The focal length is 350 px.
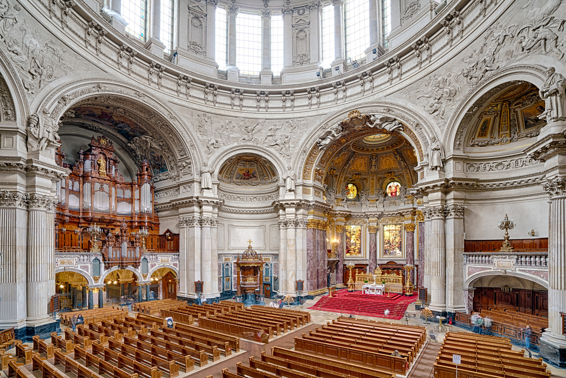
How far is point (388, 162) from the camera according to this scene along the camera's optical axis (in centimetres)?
3288

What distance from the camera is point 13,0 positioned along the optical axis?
1655 cm

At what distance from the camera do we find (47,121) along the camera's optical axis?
18156 mm

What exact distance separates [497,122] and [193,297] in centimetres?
2334

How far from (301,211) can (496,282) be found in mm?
13925

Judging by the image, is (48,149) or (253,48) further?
(253,48)

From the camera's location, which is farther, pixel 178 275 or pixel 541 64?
pixel 178 275

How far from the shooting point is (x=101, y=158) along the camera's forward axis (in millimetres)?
25781

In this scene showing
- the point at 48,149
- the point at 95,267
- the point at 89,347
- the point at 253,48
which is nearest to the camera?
the point at 89,347

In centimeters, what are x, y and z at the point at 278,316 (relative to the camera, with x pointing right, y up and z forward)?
(-24, -714, 1933)

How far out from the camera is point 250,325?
57.3 feet

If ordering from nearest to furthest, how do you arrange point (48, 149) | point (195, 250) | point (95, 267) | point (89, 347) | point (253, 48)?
point (89, 347) < point (48, 149) < point (95, 267) < point (195, 250) < point (253, 48)

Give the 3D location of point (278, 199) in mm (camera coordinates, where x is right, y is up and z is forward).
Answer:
(-328, -841, 28141)

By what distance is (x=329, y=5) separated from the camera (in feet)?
96.9

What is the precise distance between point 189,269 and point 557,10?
2604 cm

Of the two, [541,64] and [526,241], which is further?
[526,241]

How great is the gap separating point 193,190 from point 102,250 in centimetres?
745

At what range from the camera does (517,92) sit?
18.7 metres

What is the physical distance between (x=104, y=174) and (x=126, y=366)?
17.5 meters

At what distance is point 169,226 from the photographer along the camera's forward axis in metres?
28.5

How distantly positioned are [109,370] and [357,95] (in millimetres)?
23315

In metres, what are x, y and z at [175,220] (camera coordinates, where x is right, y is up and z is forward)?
(-8.77, -2.55, 28.16)

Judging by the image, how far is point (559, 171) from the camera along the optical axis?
13.6 metres
